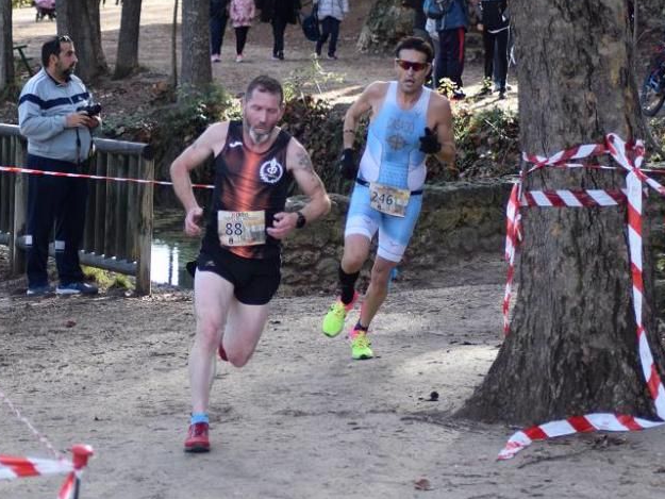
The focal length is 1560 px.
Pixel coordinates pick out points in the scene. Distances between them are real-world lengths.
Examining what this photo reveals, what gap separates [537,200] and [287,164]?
1259 mm

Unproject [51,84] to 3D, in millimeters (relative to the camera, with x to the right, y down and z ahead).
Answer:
(-2200, -1292, 12162)

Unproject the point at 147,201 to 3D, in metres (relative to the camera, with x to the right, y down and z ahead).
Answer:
(-1.47, -0.38, 12.34)

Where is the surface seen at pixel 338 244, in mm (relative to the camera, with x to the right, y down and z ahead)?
(56, -47, 13791)

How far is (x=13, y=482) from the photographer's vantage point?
23.1ft

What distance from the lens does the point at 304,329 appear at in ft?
35.5

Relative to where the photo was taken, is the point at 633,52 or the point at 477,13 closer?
the point at 633,52

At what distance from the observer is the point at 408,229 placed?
9.48m

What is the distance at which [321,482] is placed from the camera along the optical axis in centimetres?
705

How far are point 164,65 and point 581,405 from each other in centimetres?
2318

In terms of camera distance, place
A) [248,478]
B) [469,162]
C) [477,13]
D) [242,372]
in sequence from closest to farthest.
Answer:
[248,478], [242,372], [469,162], [477,13]

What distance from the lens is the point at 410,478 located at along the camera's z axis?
7.12 meters

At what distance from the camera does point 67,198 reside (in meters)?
12.5

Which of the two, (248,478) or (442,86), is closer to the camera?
(248,478)

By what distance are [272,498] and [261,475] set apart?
35 centimetres

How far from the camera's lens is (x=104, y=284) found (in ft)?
43.2

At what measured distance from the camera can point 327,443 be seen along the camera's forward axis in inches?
303

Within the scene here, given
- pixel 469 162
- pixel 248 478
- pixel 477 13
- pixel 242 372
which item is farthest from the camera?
pixel 477 13

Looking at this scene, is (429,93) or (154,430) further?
(429,93)

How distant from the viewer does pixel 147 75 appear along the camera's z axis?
2815 cm

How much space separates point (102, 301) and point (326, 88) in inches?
477

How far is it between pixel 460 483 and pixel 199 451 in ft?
4.24

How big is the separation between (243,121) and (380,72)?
749 inches
